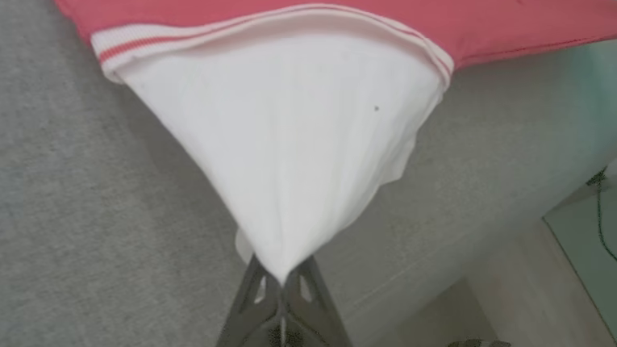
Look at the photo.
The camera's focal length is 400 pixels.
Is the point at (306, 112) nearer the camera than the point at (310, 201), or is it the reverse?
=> The point at (310, 201)
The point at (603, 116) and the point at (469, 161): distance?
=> 22.1 cm
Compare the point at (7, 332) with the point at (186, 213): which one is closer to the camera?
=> The point at (7, 332)
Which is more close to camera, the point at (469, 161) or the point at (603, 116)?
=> The point at (469, 161)
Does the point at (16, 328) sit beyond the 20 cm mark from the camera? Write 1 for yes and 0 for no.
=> 0
